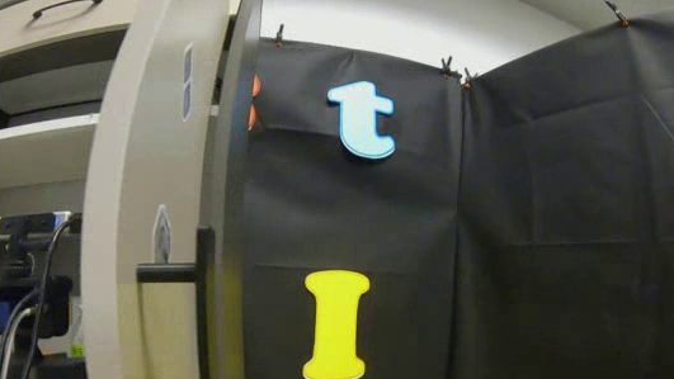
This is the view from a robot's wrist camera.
1. What is the distance between the camera and point (x=585, y=154)?
approx. 78.5cm
2. Guess how far point (x=376, y=34) is from the lens.
approx. 134.3cm
3. Along the viewing direction, how far away is point (x=315, y=44)?
approx. 121.7cm
4. Camera-to-point (x=552, y=138) range?
approx. 89.0cm
5. Which one is closer up, point (x=540, y=167) or point (x=53, y=345)?
point (x=53, y=345)
6. Point (x=502, y=359) is how far from the camera?
approx. 86.3cm
7. how far away is point (x=552, y=138) from point (x=502, y=359)
approx. 63.8cm
8. Kindly provide the distance between point (x=376, y=34) and point (x=315, y=44).
approx. 25.4cm
